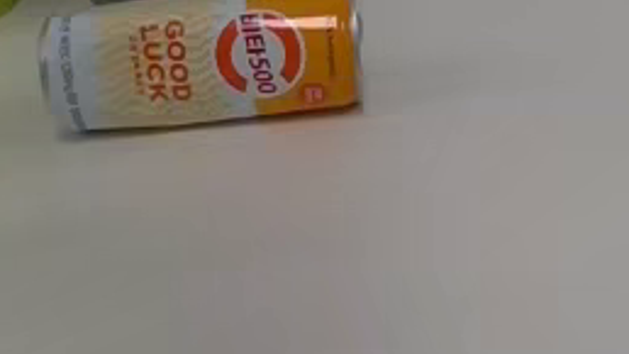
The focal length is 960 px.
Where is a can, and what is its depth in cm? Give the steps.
Location: (298, 47)
Edge pixels: (43, 73), (356, 43)
Span in the image = sqrt((356 - 43)^2 + (73 - 43)^2) = 314 px
True span ≈ 12.9 cm
Distance = focal length * true span / span in the image = 960 * 12.9 / 314 = 39.4 cm
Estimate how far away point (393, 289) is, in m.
0.30
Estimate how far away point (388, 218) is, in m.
0.34
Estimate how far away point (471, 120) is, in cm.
39.5
